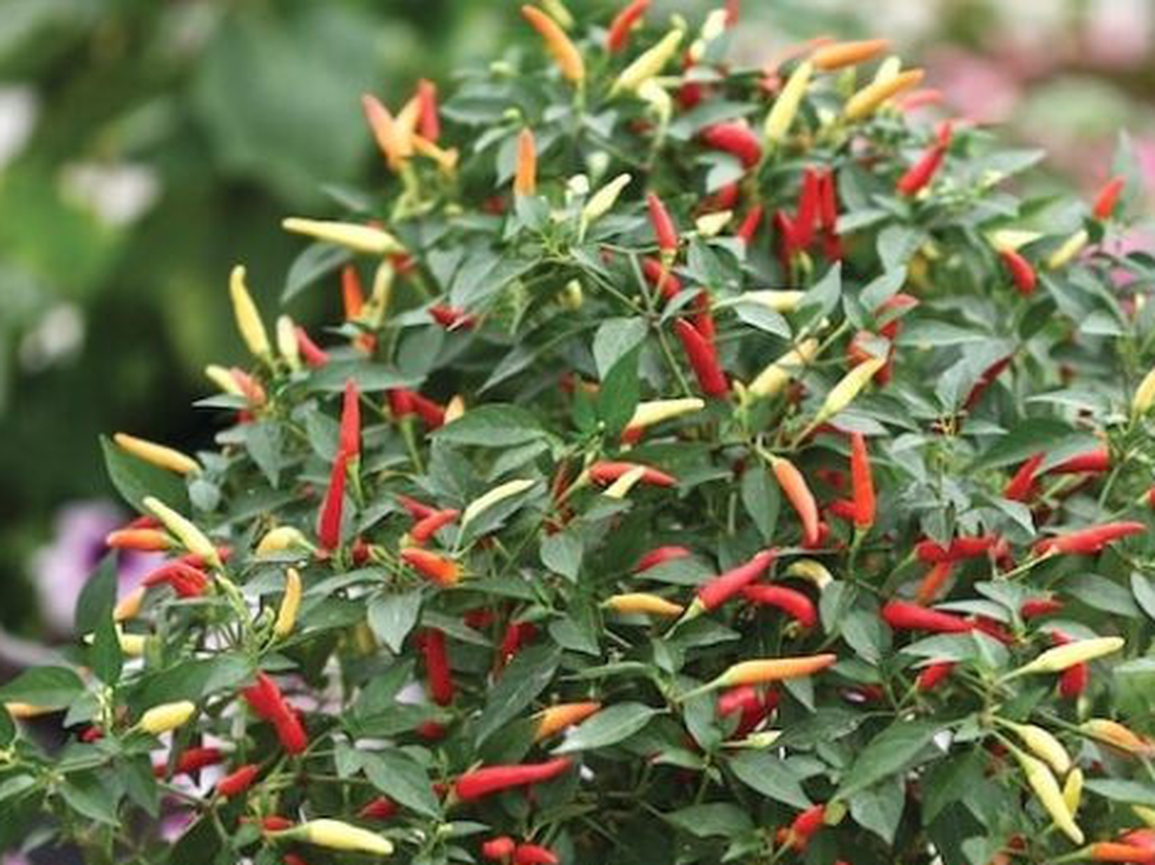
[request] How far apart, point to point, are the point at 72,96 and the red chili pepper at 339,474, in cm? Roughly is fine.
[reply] 139cm
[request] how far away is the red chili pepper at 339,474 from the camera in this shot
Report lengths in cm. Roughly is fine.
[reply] 172cm
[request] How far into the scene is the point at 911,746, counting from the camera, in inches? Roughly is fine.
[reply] 67in
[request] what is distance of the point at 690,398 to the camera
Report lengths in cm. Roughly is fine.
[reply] 174cm
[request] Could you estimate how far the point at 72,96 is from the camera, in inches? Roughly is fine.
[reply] 120in
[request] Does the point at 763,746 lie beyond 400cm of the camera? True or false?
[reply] false
